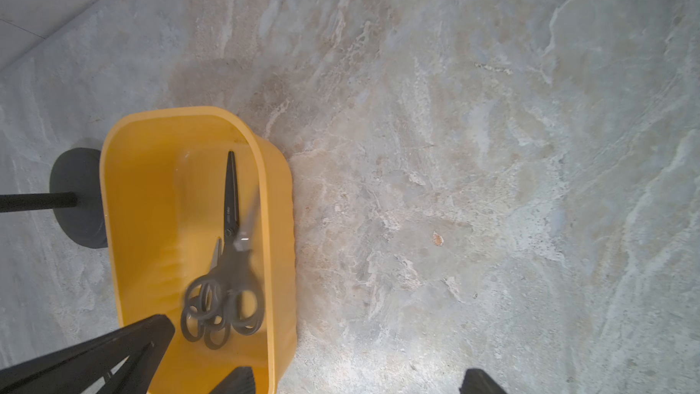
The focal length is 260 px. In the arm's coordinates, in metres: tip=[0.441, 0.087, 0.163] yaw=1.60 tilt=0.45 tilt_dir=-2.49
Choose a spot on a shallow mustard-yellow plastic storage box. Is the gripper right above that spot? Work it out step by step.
Shallow mustard-yellow plastic storage box: at (164, 150)
Going straight down, the gripper lands at: (402, 274)
Gap right in the image ≈ -0.233 m
Gap up in the image ≈ 0.109 m
Image right, in the arm's axes = (cos(yaw), sin(yaw)) = (cos(1.60), sin(1.60)) = (-0.029, 1.000)
Image up, in the arm's axes = (-sin(yaw), cos(yaw)) = (-1.000, -0.029)
Move = gap right × image right + gap up × image up = -0.233 × (-0.029, 1.000) + 0.109 × (-1.000, -0.029) = (-0.102, -0.236) m
New position = tip + move = (0.441, 0.087) + (-0.102, -0.236) = (0.339, -0.149) m
Distance to move = √((-0.102)² + (-0.236)²) = 0.257 m
Lined up (within 0.02 m)? 0.257 ≥ 0.02, so no
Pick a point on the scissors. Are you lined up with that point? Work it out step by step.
Scissors: at (213, 303)
Going straight down, the gripper lands at: (402, 274)
Gap right in the image ≈ -0.201 m
Gap up in the image ≈ -0.041 m
Image right, in the arm's axes = (cos(yaw), sin(yaw)) = (cos(1.60), sin(1.60)) = (-0.029, 1.000)
Image up, in the arm's axes = (-sin(yaw), cos(yaw)) = (-1.000, -0.029)
Move = gap right × image right + gap up × image up = -0.201 × (-0.029, 1.000) + (-0.041) × (-1.000, -0.029) = (0.047, -0.200) m
New position = tip + move = (0.441, 0.087) + (0.047, -0.200) = (0.488, -0.113) m
Distance to move = √(0.047² + (-0.200)²) = 0.205 m
Lined up (within 0.02 m)? 0.205 ≥ 0.02, so no
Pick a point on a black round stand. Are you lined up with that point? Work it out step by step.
Black round stand: at (75, 196)
Going straight down, the gripper lands at: (402, 274)
Gap right in the image ≈ -0.381 m
Gap up in the image ≈ 0.067 m
Image right, in the arm's axes = (cos(yaw), sin(yaw)) = (cos(1.60), sin(1.60)) = (-0.029, 1.000)
Image up, in the arm's axes = (-sin(yaw), cos(yaw)) = (-1.000, -0.029)
Move = gap right × image right + gap up × image up = -0.381 × (-0.029, 1.000) + 0.067 × (-1.000, -0.029) = (-0.056, -0.383) m
New position = tip + move = (0.441, 0.087) + (-0.056, -0.383) = (0.385, -0.296) m
Distance to move = √((-0.056)² + (-0.383)²) = 0.387 m
Lined up (within 0.02 m)? 0.387 ≥ 0.02, so no
